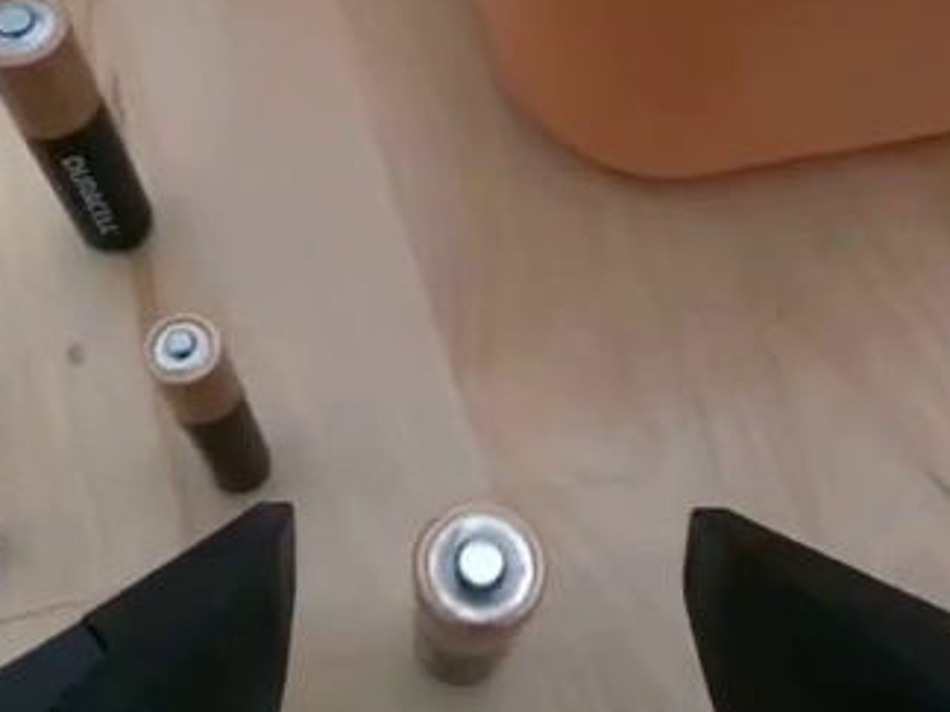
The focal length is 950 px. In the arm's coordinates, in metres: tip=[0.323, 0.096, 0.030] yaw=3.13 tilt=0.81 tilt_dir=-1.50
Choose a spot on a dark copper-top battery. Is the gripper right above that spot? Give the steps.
Dark copper-top battery: at (476, 552)
Where the gripper would land: (498, 534)
Offset right in the picture ≈ -0.003 m
Offset up in the picture ≈ -0.005 m
Picture right, in the arm's axes = (cos(yaw), sin(yaw)) = (cos(3.13), sin(3.13)) = (-1.000, 0.012)
Picture up, in the arm's axes = (-sin(yaw), cos(yaw)) = (-0.012, -1.000)
Move = offset right × picture right + offset up × picture up = -0.003 × (-1.000, 0.012) + (-0.005) × (-0.012, -1.000) = (0.003, 0.005) m
New position = tip + move = (0.323, 0.096) + (0.003, 0.005) = (0.326, 0.101) m
Distance to move = √(0.003² + 0.005²) = 0.006 m
Lined up (within 0.02 m)? 0.006 < 0.02, so yes
